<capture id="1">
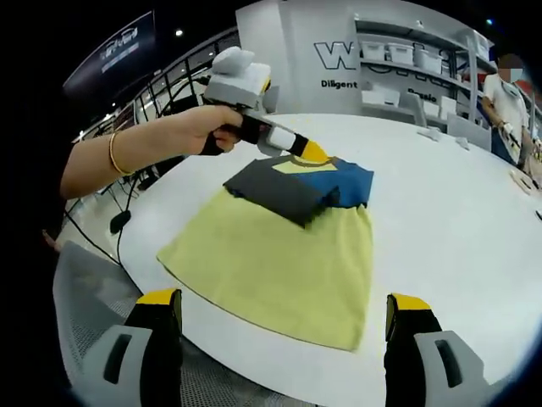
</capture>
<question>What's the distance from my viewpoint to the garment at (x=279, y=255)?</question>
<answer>25.9 centimeters</answer>
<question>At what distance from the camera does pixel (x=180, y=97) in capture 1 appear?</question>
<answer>332.2 centimeters</answer>
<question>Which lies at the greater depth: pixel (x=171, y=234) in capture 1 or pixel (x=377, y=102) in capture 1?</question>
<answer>pixel (x=377, y=102) in capture 1</answer>
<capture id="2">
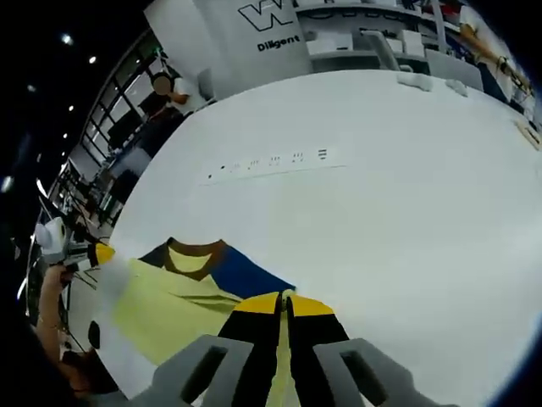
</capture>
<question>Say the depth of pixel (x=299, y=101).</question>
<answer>43.3 centimeters</answer>
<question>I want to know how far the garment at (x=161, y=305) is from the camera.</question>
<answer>20.6 centimeters</answer>
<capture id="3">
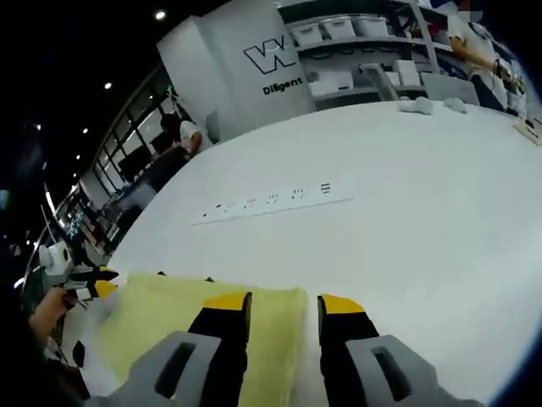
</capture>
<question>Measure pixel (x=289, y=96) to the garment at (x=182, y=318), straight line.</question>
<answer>244.9 centimeters</answer>
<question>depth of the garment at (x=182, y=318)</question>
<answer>16.6 centimeters</answer>
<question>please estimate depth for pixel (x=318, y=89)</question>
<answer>140.3 centimeters</answer>
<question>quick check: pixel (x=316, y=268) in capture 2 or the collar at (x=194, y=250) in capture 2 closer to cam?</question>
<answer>pixel (x=316, y=268) in capture 2</answer>
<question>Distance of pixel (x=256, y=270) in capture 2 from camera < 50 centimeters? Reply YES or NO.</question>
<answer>YES</answer>
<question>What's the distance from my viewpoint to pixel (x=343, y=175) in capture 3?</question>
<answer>27.1 centimeters</answer>
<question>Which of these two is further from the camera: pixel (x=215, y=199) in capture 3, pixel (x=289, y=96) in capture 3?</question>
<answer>pixel (x=289, y=96) in capture 3</answer>
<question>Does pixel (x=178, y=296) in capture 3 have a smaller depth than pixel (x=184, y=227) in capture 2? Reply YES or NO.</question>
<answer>YES</answer>
